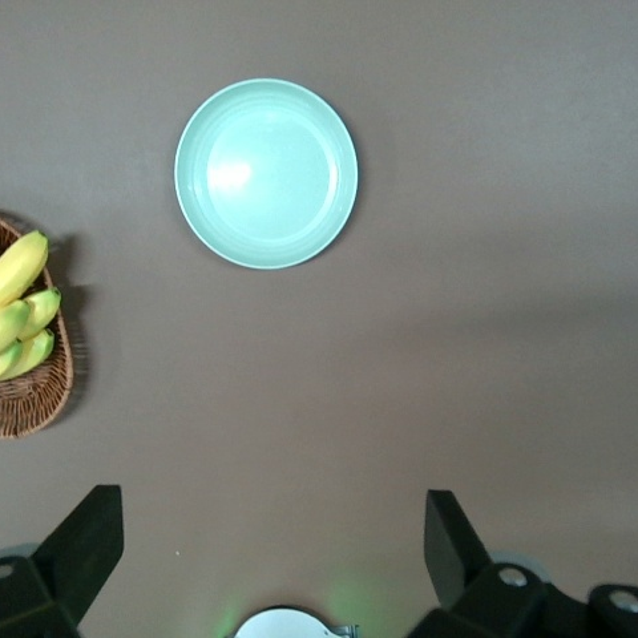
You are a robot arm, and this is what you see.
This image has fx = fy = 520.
Input: For a two-finger grasp, how wide is the pale green plate?
Output: 19.9 cm.
Input: How far is it from the pale green plate near x=266, y=173 over to the wicker basket near x=3, y=406?
Output: 43.7 cm.
